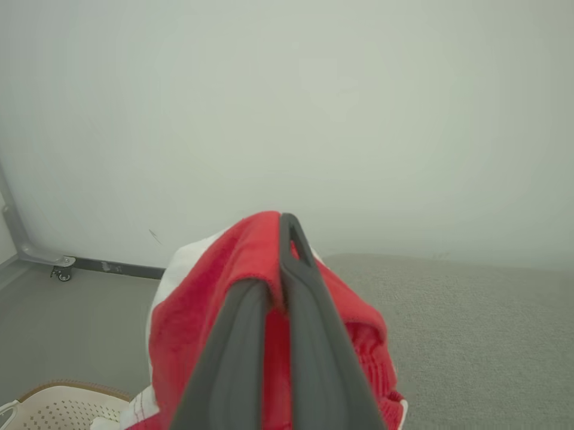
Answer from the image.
which is deeper the spot at pixel (387, 300) or the spot at pixel (235, 180)
The spot at pixel (235, 180)

which is deeper the spot at pixel (10, 31) or the basket at (60, 406)
The spot at pixel (10, 31)

which is deeper the spot at pixel (90, 373) or the spot at pixel (99, 411)
The spot at pixel (90, 373)

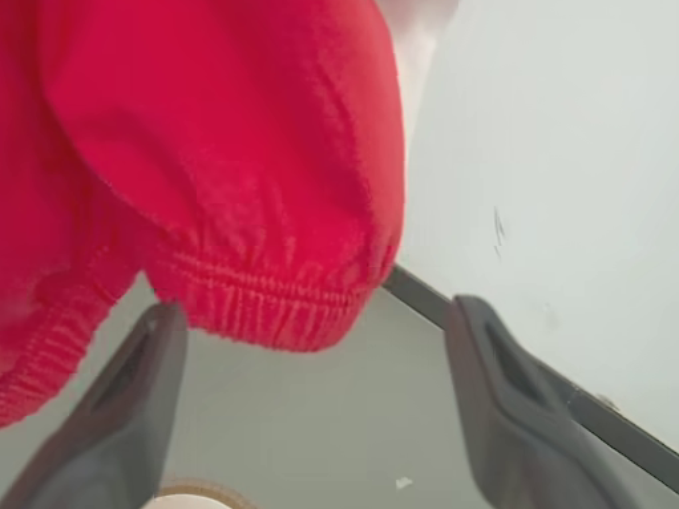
which is deeper the spot at pixel (577, 307) or the spot at pixel (642, 53)
The spot at pixel (577, 307)

which is deeper the spot at pixel (425, 234) or the spot at pixel (582, 165)
The spot at pixel (425, 234)

which is deeper the spot at pixel (376, 477) or the spot at pixel (530, 447)
The spot at pixel (376, 477)

